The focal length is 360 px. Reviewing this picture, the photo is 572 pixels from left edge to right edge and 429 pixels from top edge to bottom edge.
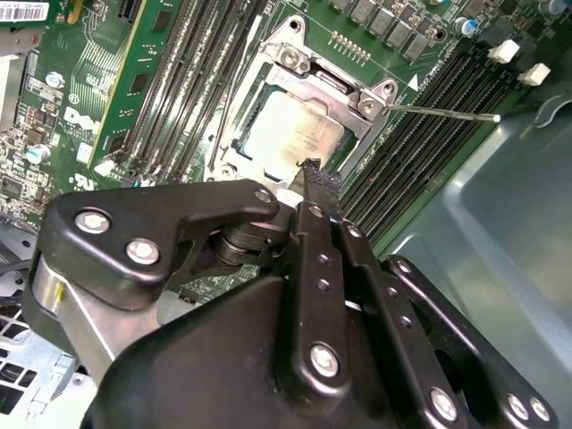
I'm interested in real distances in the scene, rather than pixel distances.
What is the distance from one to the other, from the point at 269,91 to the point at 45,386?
0.229 metres

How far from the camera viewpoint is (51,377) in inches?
9.01

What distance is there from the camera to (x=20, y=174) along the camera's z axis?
0.207 metres

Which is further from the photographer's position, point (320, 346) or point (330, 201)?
point (330, 201)

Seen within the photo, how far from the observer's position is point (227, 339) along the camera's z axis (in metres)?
0.066

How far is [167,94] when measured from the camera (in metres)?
0.179

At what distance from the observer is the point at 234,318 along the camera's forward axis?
72 mm

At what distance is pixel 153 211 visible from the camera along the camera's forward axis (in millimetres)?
83

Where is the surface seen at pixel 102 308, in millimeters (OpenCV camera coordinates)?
(-35, 18, 68)

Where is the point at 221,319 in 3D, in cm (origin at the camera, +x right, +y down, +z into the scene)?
(-1.3, 2.1, 7.0)

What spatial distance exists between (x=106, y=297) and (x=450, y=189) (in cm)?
19.2

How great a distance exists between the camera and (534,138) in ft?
0.558

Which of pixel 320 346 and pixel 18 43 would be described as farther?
pixel 18 43

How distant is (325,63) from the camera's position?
0.169 metres

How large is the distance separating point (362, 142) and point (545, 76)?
3.73 inches

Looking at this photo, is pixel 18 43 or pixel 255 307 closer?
pixel 255 307

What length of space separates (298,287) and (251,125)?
12.5cm
